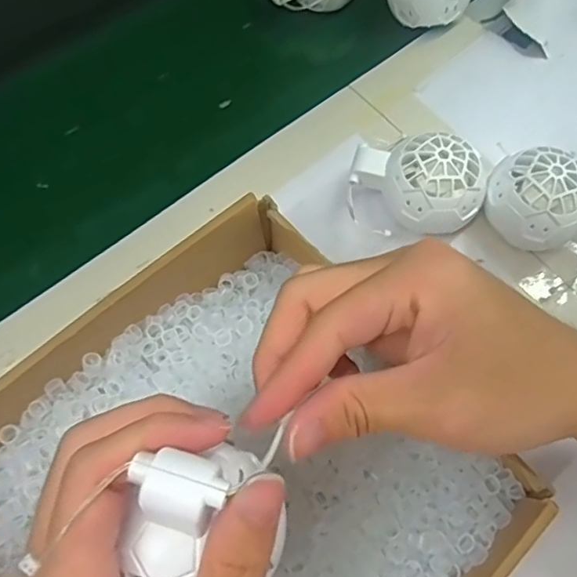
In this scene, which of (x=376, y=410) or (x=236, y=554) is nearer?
(x=236, y=554)

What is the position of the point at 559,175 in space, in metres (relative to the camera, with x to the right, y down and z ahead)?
(0.157, -0.066, 0.316)

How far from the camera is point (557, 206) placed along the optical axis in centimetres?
32.2

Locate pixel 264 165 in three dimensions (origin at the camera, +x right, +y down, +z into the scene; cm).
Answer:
(-1.6, -8.4, 38.5)

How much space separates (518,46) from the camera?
0.414 meters

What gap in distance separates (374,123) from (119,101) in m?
0.213

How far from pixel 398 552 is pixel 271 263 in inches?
6.53

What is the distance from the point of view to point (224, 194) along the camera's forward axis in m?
0.383

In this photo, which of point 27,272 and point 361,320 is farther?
point 27,272

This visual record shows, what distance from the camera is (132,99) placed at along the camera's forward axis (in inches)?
18.47

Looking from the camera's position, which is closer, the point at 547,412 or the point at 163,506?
the point at 163,506

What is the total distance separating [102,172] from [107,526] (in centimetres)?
29.7

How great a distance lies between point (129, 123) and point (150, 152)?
34 mm

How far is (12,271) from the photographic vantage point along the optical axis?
374 mm

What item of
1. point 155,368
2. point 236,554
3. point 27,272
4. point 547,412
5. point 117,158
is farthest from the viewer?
point 117,158

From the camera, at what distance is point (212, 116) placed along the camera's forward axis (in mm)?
450

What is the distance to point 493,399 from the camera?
19.2 centimetres

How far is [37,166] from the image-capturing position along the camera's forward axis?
1.358 feet

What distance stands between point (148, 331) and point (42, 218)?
0.139 m

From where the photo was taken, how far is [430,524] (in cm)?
26.2

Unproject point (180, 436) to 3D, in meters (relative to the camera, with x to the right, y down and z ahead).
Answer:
(-0.033, 0.045, 0.183)

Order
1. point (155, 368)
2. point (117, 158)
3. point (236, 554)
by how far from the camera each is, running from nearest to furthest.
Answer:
point (236, 554), point (155, 368), point (117, 158)

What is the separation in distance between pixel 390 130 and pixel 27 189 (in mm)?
253
